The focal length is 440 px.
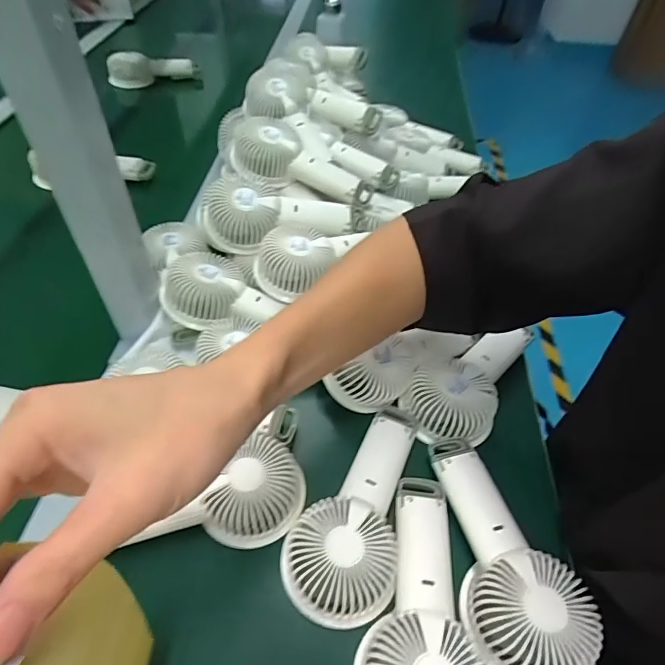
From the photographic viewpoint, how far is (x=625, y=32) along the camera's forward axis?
2.082 metres

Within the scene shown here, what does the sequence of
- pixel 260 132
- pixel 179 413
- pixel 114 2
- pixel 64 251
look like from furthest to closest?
1. pixel 114 2
2. pixel 260 132
3. pixel 64 251
4. pixel 179 413

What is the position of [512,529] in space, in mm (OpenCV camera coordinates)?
(139, 153, 335)

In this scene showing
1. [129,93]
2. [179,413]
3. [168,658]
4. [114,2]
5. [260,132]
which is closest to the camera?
[179,413]

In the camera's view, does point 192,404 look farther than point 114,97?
No

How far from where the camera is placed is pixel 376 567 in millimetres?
303

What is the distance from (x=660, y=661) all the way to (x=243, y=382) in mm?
299

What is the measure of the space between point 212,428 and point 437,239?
21.4 cm

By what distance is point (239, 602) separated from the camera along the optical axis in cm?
35.9

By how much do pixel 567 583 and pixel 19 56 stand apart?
0.497m

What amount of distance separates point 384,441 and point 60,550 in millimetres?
284

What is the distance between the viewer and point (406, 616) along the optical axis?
0.289 meters

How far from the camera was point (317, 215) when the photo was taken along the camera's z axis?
0.515m

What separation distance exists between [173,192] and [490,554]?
67.2cm

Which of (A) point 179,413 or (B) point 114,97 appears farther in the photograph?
(B) point 114,97

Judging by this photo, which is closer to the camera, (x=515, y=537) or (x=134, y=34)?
(x=515, y=537)

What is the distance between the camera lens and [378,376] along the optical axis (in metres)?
0.406

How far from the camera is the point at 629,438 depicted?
0.271 m

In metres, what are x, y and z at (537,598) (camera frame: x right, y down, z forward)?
(0.142, 0.185, 0.296)

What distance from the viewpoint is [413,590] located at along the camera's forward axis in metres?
0.300

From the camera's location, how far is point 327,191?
0.565 metres

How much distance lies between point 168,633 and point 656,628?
1.104ft

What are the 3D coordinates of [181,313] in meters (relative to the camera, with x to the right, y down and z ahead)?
(-0.156, -0.019, 0.448)
